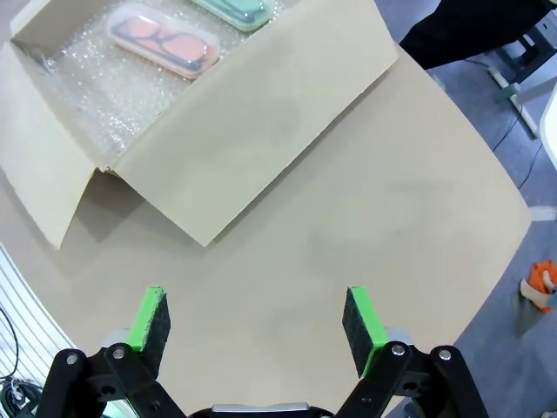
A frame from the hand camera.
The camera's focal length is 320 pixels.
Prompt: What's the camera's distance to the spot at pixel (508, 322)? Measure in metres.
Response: Estimated at 1.302 metres.

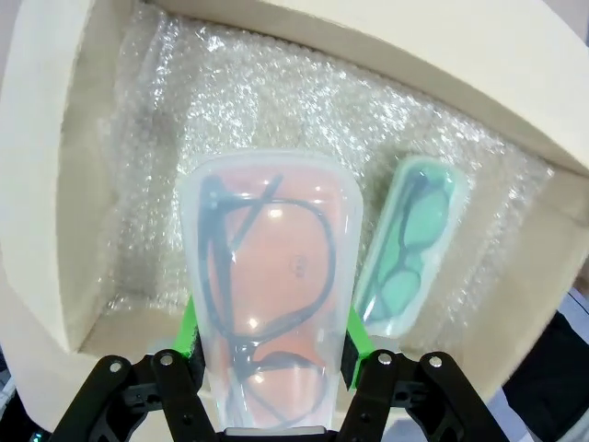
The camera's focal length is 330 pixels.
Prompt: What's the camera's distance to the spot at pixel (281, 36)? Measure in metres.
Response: Estimated at 0.206 metres.

